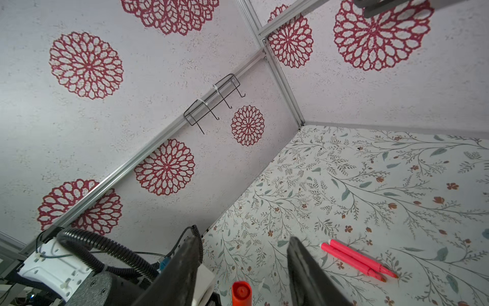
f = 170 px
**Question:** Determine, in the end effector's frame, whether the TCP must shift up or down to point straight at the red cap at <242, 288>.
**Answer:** down

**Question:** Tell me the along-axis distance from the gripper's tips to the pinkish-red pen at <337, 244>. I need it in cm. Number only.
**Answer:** 18.4

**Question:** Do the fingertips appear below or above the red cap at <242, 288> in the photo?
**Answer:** above

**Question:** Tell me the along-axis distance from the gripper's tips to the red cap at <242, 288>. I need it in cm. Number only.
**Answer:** 1.7

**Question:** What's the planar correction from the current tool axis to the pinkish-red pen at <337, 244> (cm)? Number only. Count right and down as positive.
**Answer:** (21.2, 26.0)

